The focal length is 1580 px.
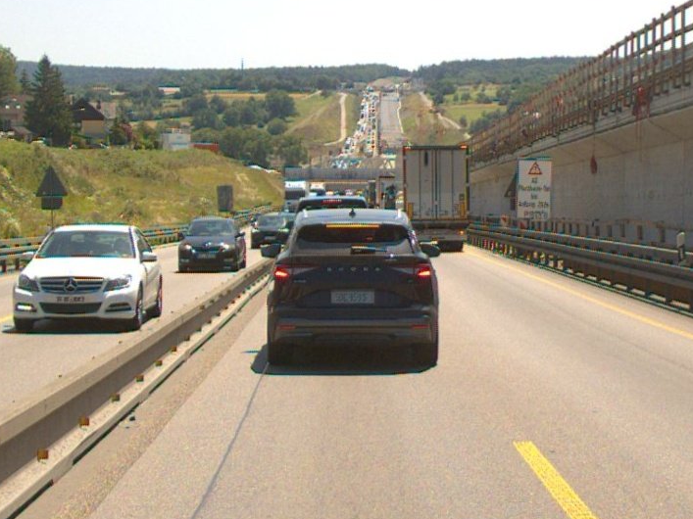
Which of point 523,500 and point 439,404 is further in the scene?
point 439,404

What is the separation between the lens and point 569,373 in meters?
15.8

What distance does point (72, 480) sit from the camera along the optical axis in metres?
9.28

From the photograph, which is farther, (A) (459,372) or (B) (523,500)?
(A) (459,372)

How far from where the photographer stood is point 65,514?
328 inches

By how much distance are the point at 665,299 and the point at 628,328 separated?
6.74 m

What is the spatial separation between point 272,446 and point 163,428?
130cm

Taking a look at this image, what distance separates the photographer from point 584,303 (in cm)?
2700

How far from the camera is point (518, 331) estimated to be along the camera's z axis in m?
21.2

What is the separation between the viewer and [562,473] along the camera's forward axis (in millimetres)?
9555

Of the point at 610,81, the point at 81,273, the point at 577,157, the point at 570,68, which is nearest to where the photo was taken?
the point at 81,273

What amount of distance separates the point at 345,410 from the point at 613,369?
435cm

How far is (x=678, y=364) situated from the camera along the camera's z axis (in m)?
16.5

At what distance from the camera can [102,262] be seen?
2313 centimetres

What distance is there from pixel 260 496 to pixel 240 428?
2987mm

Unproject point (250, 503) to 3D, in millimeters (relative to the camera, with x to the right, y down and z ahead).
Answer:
(-516, 1256, 8580)

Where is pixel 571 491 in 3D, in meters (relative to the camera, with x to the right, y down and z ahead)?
(1.27, 1.24, 8.91)

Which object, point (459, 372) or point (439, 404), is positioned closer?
point (439, 404)

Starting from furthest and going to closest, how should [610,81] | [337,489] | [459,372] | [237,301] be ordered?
1. [610,81]
2. [237,301]
3. [459,372]
4. [337,489]

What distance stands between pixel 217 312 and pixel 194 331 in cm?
331

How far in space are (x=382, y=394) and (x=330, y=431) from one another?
95.4 inches

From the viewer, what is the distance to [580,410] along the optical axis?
41.1 feet

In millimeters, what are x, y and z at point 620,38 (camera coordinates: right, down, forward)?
(8154, -6244, 46719)
